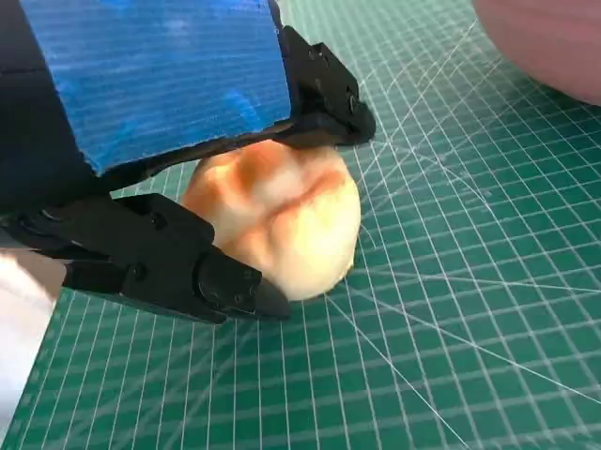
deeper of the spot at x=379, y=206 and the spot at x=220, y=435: spot at x=379, y=206
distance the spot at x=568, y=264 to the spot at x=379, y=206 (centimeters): 7.7
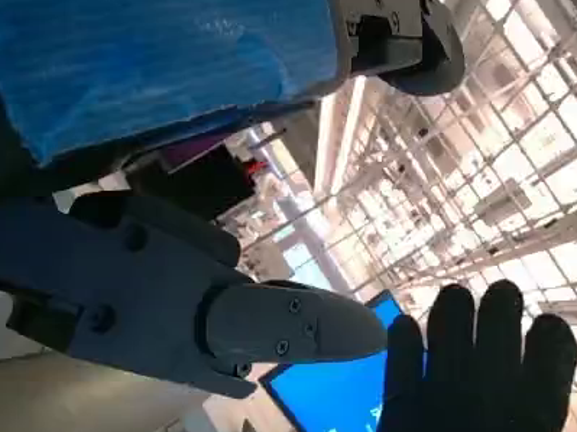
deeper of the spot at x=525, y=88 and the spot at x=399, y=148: spot at x=399, y=148
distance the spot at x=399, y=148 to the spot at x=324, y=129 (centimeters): 80.9
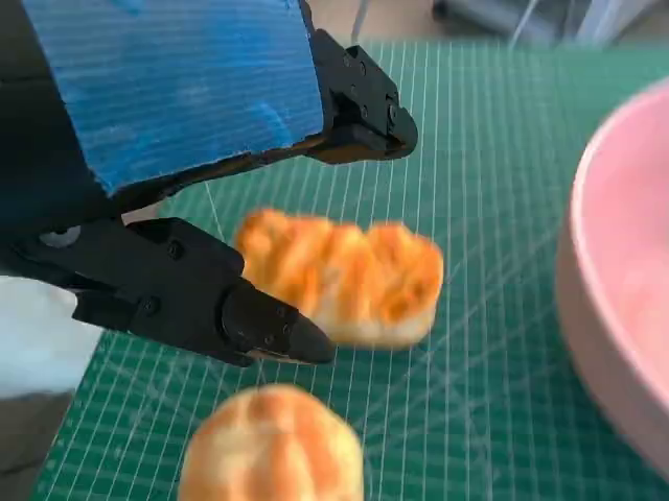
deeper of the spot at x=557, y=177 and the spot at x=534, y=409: spot at x=557, y=177
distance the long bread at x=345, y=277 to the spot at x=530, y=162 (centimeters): 17.7
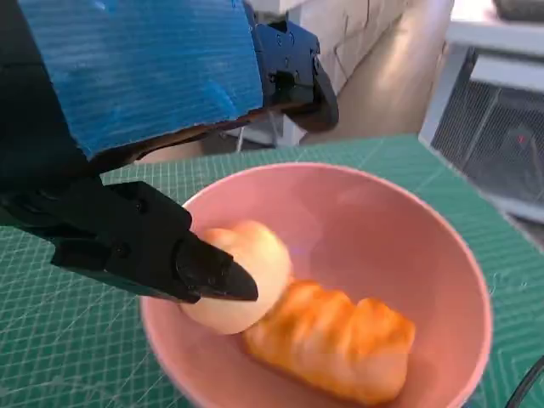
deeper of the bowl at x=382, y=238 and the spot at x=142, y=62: bowl at x=382, y=238
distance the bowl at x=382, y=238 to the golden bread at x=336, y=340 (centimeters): 11.5
